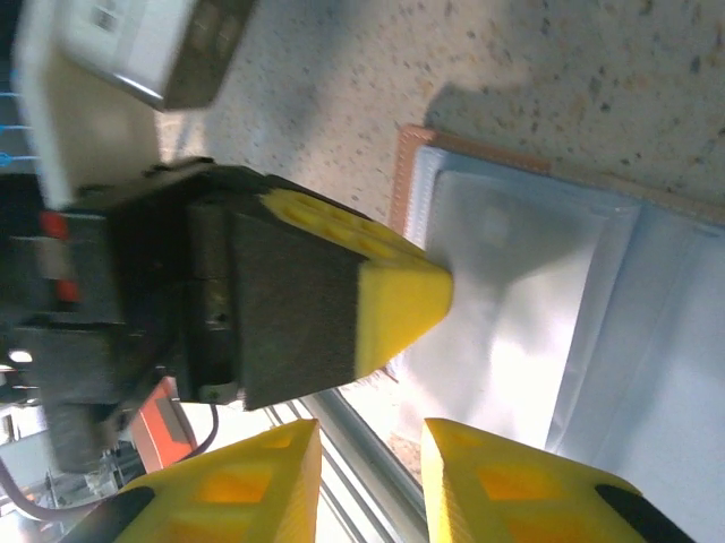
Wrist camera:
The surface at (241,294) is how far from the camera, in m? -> 0.113 m.
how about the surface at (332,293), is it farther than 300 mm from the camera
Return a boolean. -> False
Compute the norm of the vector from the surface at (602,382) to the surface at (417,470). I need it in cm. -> 11.8 cm.
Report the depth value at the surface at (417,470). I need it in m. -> 0.204 m.
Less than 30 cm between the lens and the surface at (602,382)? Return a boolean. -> True
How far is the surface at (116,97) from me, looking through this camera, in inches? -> 4.6 in.
